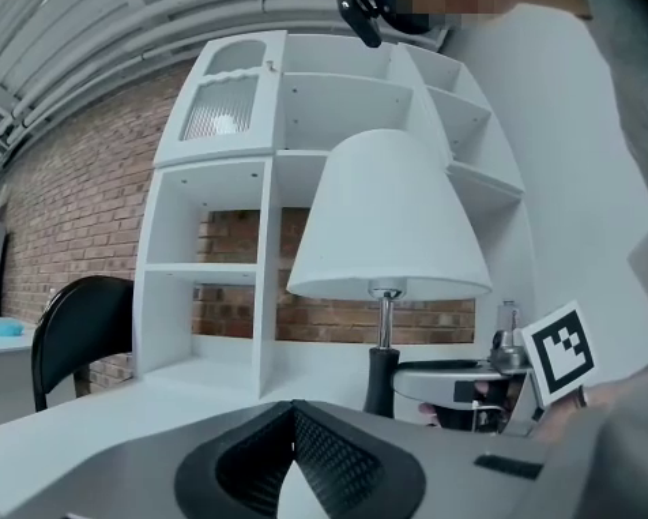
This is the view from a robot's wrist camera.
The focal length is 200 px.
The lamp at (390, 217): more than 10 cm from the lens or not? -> Yes.
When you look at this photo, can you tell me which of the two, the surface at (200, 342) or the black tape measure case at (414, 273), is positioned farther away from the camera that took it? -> Not in frame.
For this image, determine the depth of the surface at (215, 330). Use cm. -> 59.2
